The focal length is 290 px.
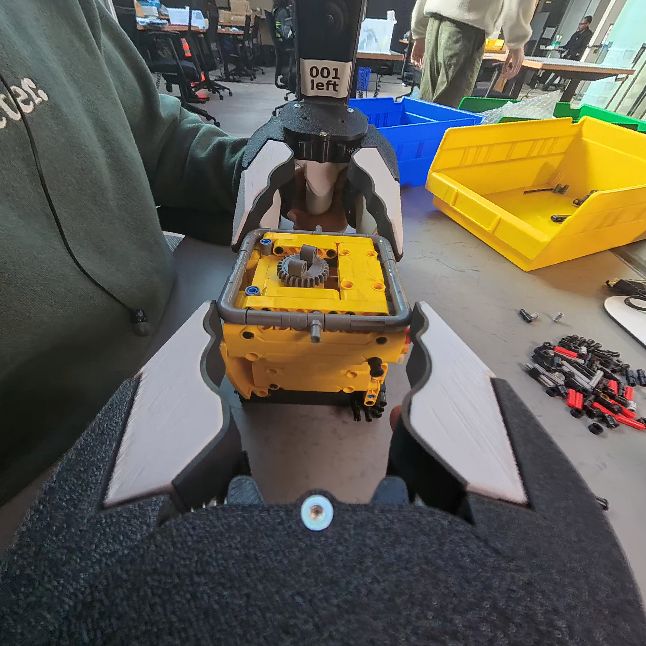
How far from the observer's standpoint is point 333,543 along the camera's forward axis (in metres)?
0.05

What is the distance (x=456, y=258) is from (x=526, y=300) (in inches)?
3.71

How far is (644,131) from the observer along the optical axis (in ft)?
1.72

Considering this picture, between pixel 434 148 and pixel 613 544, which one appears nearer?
pixel 613 544

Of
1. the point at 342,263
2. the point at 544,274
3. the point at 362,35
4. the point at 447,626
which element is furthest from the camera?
the point at 362,35

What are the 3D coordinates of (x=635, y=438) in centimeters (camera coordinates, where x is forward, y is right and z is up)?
(20.9, 22.6, -8.3)

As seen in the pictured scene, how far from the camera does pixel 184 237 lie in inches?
14.70

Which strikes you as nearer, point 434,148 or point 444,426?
point 444,426

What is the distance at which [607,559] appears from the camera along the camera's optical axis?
49mm

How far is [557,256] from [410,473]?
397 millimetres

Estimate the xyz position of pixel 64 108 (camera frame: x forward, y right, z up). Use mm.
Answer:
(186, -167, 139)

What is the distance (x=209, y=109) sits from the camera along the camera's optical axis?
3811 mm

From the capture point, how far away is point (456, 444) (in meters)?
0.07

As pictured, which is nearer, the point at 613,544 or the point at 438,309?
the point at 613,544

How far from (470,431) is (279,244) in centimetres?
14.2

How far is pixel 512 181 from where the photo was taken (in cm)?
50.2

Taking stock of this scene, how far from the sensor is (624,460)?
0.20 m

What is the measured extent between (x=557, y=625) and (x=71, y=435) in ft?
0.83

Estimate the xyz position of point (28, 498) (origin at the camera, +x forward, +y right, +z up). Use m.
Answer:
(0.163, -0.170, -0.101)

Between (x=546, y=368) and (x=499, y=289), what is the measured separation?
0.11 meters

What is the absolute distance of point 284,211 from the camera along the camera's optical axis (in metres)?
0.28

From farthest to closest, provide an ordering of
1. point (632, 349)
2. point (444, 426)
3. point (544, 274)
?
point (544, 274) > point (632, 349) > point (444, 426)

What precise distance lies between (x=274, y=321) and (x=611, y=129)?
2.077ft
